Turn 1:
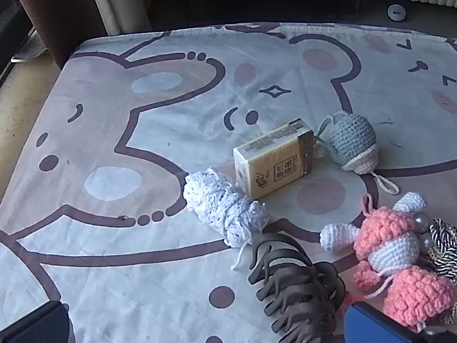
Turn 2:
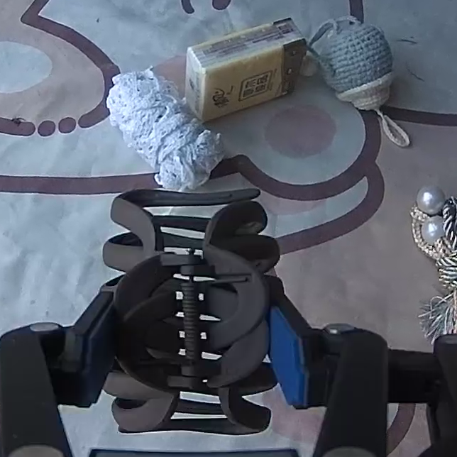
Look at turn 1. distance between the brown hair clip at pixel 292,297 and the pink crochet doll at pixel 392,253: 4 inches
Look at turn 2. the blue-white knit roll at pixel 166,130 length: 3 inches
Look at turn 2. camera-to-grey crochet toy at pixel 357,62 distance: 13 inches
